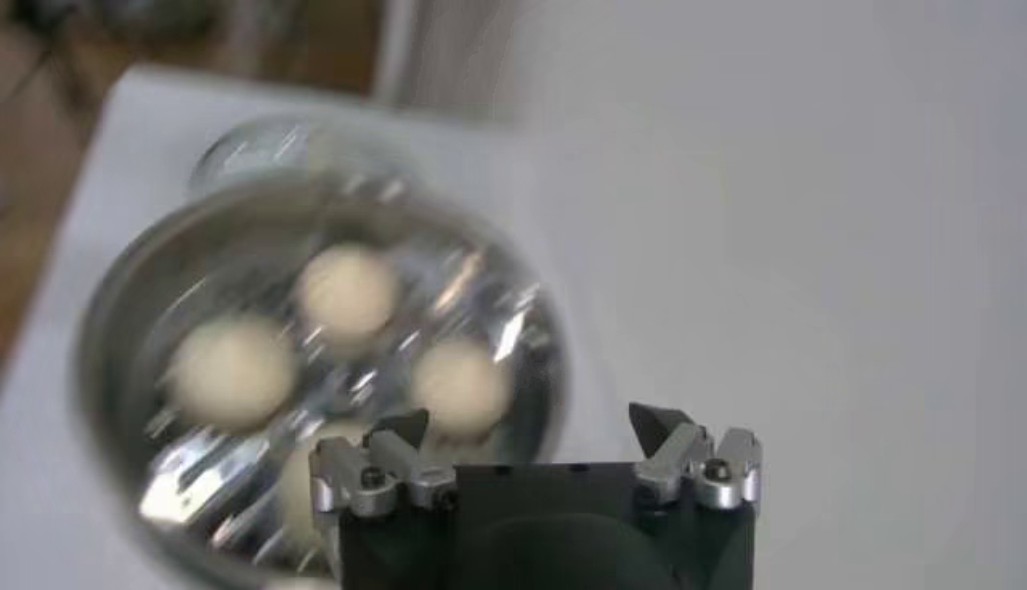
Width-wise, the baozi comes in at 0.069 meters.
The depth of the baozi is 0.399 meters.
